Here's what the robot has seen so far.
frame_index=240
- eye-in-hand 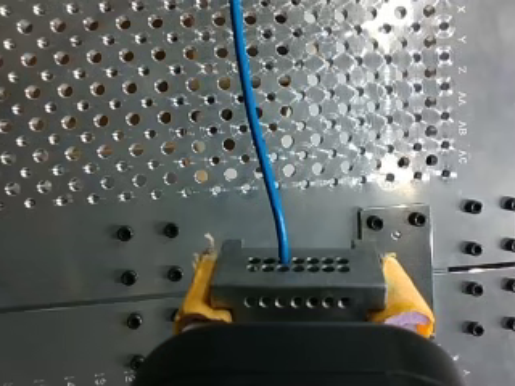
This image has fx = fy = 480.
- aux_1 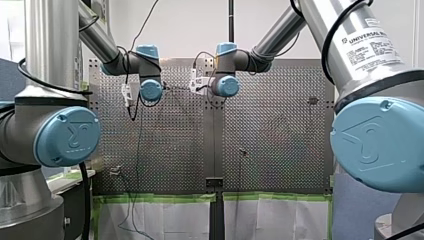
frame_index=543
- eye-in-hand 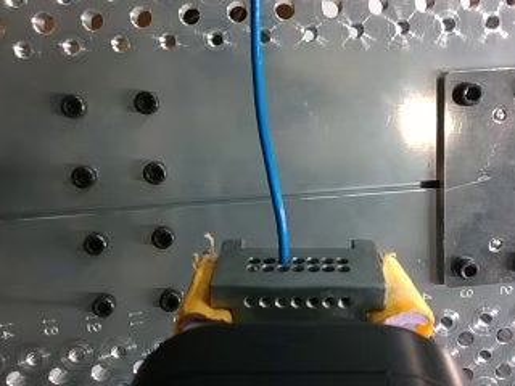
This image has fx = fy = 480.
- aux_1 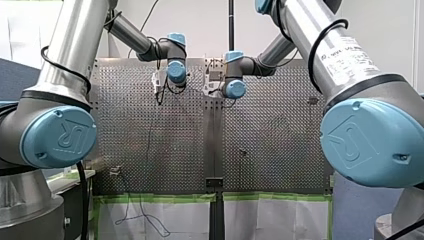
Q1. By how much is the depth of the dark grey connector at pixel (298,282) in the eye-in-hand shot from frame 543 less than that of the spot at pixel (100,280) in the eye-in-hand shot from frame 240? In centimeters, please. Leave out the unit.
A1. 22.3

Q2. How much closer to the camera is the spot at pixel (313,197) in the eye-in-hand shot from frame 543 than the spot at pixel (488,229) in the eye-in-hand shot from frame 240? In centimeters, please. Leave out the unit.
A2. 11.6

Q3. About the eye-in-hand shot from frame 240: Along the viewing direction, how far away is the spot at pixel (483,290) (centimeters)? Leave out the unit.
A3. 34.0

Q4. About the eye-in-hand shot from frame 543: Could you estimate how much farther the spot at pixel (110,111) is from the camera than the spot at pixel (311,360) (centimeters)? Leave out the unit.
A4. 14.1

